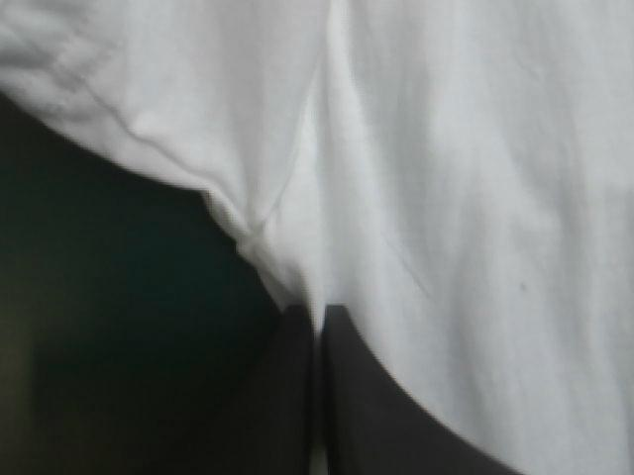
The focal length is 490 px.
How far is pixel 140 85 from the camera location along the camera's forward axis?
112mm

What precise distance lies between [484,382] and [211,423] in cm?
8.6

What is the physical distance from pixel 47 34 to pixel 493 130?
4.44 inches

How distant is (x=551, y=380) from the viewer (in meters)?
0.136

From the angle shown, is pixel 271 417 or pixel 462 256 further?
pixel 462 256

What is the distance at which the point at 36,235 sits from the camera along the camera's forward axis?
0.353 feet

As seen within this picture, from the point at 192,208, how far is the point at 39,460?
0.065 m

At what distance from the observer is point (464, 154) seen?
0.432 ft

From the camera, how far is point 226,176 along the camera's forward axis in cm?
11.4

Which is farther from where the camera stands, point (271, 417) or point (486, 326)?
point (486, 326)

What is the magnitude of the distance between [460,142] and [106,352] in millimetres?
102

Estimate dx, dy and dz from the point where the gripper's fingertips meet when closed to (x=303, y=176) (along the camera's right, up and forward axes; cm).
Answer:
(-0.4, 4.1, 0.1)

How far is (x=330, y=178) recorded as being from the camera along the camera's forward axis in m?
0.122

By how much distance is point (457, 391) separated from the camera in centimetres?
13.0

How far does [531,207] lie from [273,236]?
7.4 cm

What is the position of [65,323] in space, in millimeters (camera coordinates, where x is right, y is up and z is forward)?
(-55, -24, 109)

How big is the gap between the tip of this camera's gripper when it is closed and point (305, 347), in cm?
2.6

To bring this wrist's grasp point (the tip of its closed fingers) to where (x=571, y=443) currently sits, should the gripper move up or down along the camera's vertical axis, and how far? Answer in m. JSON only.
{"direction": "down", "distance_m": 0.032}

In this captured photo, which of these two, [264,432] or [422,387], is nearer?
[264,432]

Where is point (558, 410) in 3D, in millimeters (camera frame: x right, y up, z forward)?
(67, -54, 136)

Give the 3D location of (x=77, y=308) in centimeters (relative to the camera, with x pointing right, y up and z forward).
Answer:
(-5.2, -2.1, 11.0)

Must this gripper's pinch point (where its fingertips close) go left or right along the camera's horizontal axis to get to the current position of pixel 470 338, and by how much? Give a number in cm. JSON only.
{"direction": "right", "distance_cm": 4.0}

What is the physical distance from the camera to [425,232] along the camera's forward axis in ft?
0.421

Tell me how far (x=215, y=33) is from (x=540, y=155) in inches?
3.71

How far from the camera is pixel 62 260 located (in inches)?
4.29
